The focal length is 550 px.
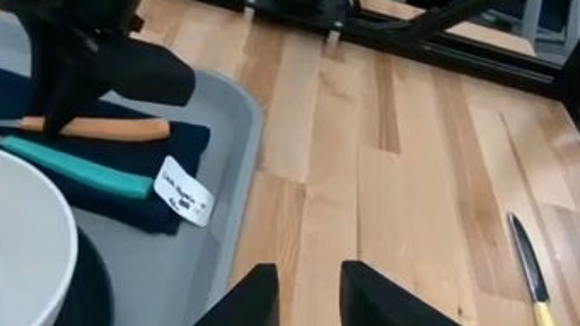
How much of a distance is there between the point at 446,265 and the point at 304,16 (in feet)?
1.232

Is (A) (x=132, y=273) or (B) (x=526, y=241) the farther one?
(B) (x=526, y=241)

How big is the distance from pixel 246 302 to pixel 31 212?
227 mm

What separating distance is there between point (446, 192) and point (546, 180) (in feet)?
0.439

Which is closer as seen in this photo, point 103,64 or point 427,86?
point 103,64

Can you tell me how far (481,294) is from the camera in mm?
417

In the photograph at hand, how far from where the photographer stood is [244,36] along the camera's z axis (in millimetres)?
651

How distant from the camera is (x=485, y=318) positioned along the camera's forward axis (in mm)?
399

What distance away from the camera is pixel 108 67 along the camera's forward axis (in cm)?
33.9

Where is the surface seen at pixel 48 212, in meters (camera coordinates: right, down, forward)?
(-0.121, 0.025, 0.269)

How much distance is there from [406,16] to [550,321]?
1.598 feet

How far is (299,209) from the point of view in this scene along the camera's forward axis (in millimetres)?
439

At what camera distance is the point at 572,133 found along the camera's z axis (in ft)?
2.187

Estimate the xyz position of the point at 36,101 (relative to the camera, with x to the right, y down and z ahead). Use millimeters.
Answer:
(-188, -45, 401)

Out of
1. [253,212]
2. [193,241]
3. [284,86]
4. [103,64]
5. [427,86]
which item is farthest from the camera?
[427,86]

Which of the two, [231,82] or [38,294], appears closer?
[38,294]

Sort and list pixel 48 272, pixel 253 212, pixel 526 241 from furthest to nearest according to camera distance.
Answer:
1. pixel 526 241
2. pixel 253 212
3. pixel 48 272

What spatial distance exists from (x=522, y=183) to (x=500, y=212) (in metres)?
0.065

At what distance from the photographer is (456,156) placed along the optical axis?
1.846 feet

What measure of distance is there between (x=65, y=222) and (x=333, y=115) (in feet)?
1.152

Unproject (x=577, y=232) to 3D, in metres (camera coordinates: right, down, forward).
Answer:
(0.261, 0.064, 0.511)

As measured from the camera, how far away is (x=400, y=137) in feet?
1.856

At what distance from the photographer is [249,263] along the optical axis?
38.1 cm
